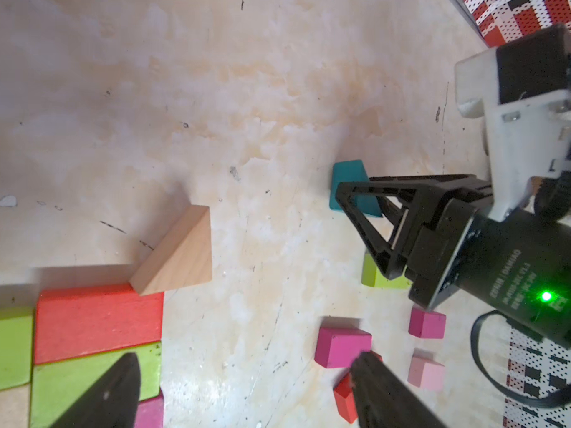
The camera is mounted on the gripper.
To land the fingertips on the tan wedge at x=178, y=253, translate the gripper 0.036 metres left, 0.000 metres up and 0.063 metres forward.
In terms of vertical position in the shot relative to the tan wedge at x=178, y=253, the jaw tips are further down.
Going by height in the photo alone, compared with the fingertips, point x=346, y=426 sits lower.
